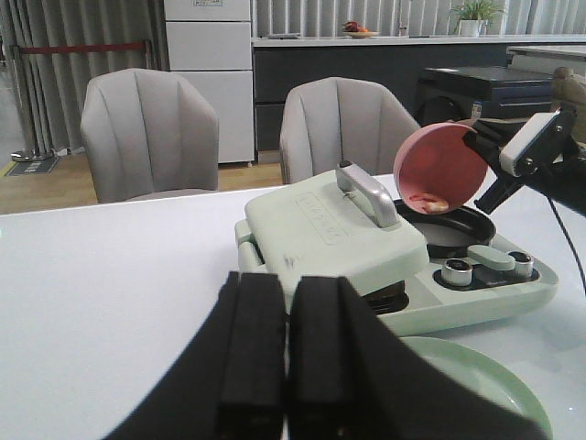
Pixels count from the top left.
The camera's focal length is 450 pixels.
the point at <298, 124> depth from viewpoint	142.8 cm
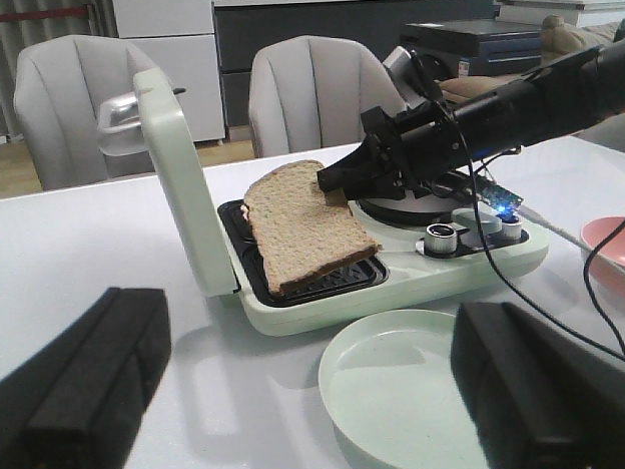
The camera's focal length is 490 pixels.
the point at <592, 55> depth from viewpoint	38.5 cm
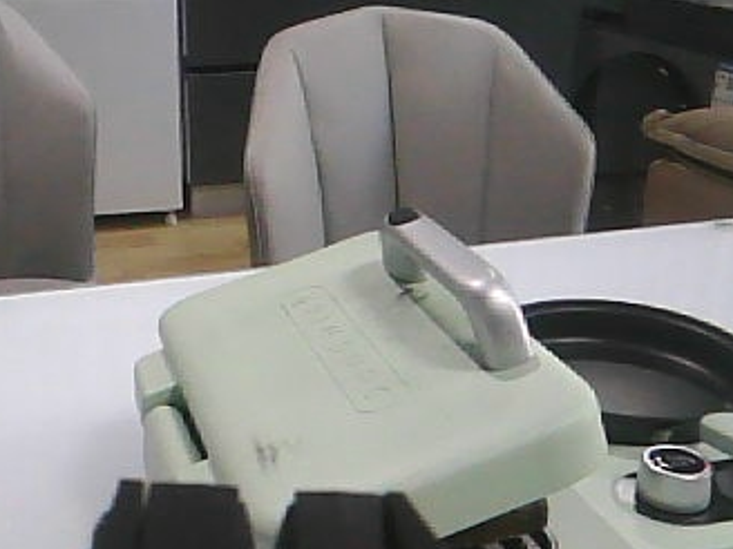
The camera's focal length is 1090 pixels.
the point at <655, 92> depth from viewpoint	234.1 cm
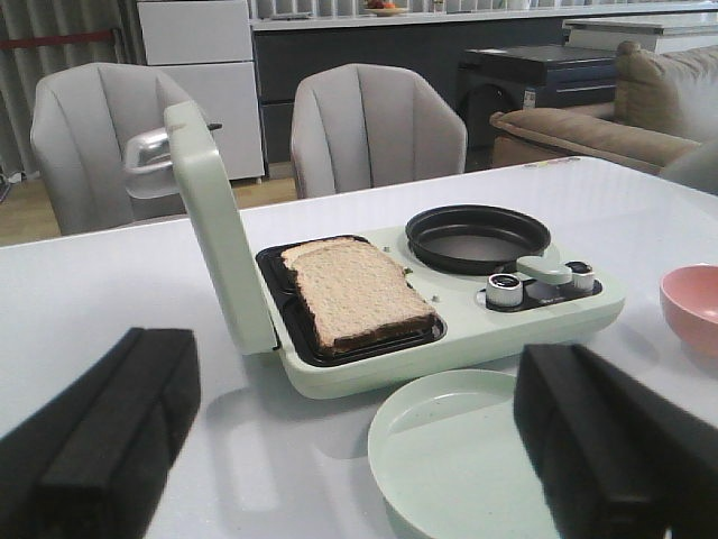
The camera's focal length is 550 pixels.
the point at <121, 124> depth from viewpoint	163.9 cm
